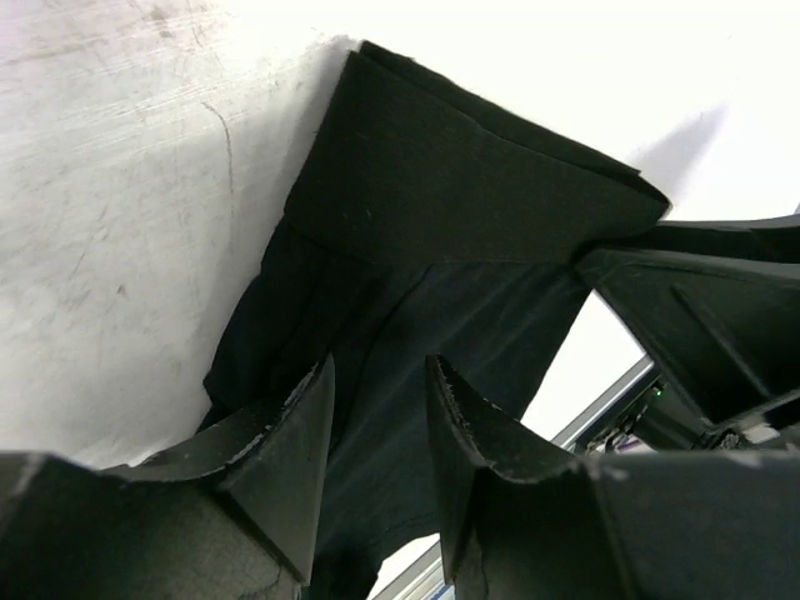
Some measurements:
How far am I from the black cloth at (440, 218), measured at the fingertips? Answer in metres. 0.046
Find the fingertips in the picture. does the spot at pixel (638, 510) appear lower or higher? lower
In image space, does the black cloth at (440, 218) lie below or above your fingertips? above
